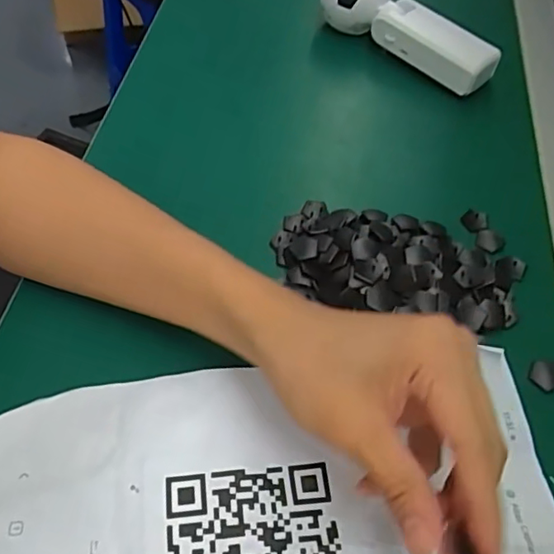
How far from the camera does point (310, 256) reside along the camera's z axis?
14.57 inches

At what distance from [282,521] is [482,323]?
0.556 feet

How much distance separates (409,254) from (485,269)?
0.050 metres

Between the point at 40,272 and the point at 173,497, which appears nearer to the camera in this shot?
the point at 173,497

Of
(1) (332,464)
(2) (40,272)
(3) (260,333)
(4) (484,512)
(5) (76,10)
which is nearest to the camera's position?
(4) (484,512)

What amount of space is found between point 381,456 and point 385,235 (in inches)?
7.33

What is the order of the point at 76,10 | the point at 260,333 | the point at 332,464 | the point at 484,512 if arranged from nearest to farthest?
the point at 484,512
the point at 260,333
the point at 332,464
the point at 76,10

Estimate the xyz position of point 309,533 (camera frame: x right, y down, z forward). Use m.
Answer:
(0.016, 0.127, 0.280)

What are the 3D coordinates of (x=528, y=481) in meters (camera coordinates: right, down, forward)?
(0.133, 0.108, 0.301)

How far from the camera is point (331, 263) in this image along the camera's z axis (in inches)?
14.53

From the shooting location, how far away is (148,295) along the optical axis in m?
0.310

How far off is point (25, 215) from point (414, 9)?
1.209ft

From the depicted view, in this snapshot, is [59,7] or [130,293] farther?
[59,7]

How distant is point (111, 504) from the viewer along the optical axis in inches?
11.02

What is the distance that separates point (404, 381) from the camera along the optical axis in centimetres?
22.2

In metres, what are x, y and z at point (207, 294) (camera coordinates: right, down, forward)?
(-0.035, 0.009, 0.280)

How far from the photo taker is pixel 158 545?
0.272 metres

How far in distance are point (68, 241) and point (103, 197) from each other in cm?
3.3

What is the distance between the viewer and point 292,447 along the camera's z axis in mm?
303

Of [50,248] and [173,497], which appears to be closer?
[173,497]

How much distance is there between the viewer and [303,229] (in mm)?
391

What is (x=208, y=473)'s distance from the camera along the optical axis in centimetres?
29.0

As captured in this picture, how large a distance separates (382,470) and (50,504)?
169 mm
